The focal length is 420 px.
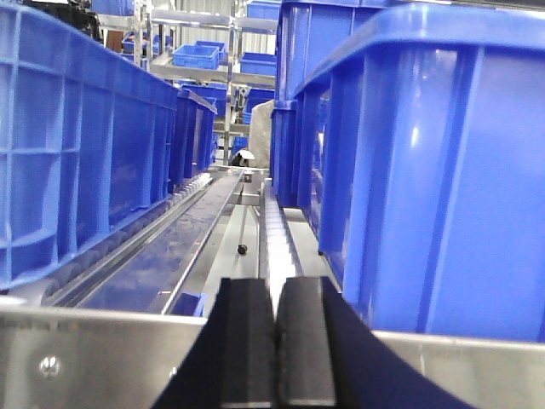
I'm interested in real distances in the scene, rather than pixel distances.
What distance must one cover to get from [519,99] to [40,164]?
10.54 inches

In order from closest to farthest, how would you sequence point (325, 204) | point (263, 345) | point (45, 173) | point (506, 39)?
point (263, 345)
point (506, 39)
point (45, 173)
point (325, 204)

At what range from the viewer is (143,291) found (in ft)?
0.999

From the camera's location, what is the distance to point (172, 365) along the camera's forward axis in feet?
0.716

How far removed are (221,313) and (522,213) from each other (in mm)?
182

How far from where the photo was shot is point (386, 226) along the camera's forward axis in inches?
8.47

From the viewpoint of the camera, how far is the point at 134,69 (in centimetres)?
40.9

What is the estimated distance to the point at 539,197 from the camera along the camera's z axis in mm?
207

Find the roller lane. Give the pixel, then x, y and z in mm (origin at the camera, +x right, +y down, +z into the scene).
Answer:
(277, 231), at (5, 48, 487)

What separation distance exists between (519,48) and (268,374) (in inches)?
6.89

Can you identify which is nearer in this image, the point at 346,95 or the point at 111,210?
the point at 346,95

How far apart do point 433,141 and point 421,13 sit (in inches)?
2.29

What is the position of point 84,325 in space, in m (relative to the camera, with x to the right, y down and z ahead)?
(-0.097, 0.070, 0.218)

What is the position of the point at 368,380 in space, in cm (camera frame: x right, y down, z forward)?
(1.6, 3.1, 6.9)

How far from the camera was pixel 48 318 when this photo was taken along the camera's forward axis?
217mm

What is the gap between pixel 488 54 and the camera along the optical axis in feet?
0.608

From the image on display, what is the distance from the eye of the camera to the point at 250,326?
0.288 ft

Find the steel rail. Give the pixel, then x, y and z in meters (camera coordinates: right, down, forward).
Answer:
[86, 359], at (-0.096, 0.087, 0.217)

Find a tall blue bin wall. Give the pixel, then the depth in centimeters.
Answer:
(426, 170), 20.5 centimeters

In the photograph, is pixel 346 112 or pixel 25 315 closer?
pixel 25 315
